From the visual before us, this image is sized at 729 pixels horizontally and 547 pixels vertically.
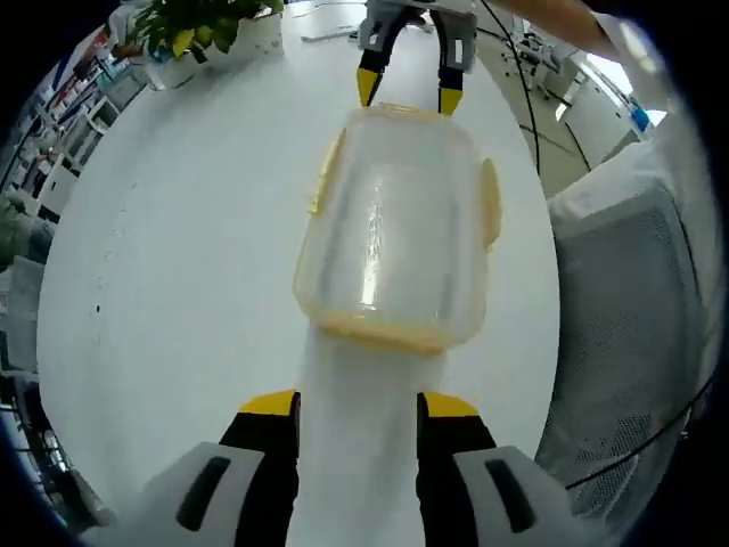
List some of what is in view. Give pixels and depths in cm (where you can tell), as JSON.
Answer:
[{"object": "leafy green potted plant", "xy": [199, 23]}, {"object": "broad white round table", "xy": [171, 285], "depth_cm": 20.0}, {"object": "thin black cable", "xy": [529, 104]}, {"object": "grey mesh office chair", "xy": [632, 331]}]

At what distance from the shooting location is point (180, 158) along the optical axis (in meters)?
0.248

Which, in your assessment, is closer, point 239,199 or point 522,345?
point 522,345

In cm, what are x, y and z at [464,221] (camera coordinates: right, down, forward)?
(10.0, -5.8, 21.4)

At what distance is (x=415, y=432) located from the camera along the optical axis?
0.549 feet

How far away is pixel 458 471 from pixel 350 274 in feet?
0.549

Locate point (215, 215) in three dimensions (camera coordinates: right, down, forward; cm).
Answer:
(-15.6, -7.1, 21.8)

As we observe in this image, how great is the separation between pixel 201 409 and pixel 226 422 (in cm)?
3.1

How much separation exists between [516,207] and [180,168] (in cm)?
43.9

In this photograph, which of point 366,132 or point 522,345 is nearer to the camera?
point 522,345

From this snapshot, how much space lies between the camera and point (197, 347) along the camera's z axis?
185 millimetres

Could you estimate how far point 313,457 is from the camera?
161 mm

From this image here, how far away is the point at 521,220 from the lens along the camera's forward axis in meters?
0.216

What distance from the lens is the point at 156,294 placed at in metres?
0.197

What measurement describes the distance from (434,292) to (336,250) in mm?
91

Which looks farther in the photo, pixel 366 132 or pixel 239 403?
pixel 366 132

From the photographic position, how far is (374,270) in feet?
0.662

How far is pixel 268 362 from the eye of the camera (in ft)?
0.599
